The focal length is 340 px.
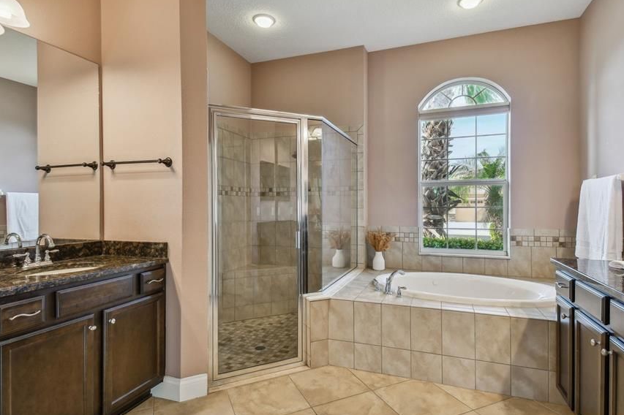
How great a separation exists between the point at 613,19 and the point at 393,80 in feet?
5.86

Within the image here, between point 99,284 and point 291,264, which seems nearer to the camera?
point 99,284

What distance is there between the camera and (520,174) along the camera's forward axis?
323cm

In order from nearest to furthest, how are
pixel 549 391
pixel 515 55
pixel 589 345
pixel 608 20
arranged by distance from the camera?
pixel 589 345, pixel 549 391, pixel 608 20, pixel 515 55

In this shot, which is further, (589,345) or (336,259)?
(336,259)

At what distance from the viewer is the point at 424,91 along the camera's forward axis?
3531 millimetres

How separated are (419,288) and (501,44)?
250cm

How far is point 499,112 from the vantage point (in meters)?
3.33

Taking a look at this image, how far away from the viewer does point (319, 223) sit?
2.95 m

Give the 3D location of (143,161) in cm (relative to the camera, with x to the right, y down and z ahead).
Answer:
(-105, -29, 213)

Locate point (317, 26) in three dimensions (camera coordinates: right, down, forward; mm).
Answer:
(57, -1702, 3176)

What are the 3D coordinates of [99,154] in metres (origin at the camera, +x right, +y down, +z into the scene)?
(-1.41, -0.35, 2.26)

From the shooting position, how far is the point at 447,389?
2.21 meters

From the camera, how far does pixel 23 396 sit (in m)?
1.41

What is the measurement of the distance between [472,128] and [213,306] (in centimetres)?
297

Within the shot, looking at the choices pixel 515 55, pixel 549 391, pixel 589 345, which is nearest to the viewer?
pixel 589 345

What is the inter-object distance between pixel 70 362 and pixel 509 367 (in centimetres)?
247

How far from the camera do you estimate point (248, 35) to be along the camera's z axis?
3345 mm

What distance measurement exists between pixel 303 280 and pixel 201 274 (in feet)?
2.72

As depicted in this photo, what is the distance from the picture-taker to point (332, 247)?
3171 millimetres

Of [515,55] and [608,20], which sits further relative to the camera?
[515,55]

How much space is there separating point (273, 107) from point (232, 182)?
1.59m

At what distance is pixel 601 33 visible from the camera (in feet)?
8.56
